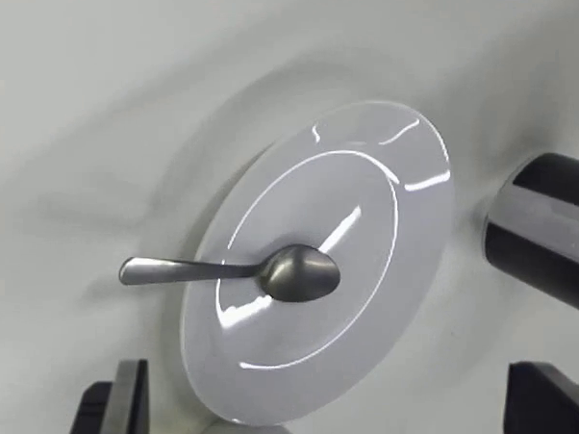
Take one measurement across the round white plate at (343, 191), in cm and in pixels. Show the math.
Actual span ~ 18.9 cm
Opposite edges: (213, 412), (417, 113)
Apparent span = sqrt((417 - 213)**2 + (412 - 113)**2) = 362 px
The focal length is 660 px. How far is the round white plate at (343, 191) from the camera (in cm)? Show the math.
Distance = focal length * actual span / apparent span = 660 * 18.9 / 362 = 34.5 cm
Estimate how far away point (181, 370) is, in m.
0.349
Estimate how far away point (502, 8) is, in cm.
35.7
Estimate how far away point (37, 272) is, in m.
0.274
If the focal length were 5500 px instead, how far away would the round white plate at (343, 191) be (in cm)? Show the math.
Distance = focal length * actual span / apparent span = 5500 * 18.9 / 362 = 287.2 cm
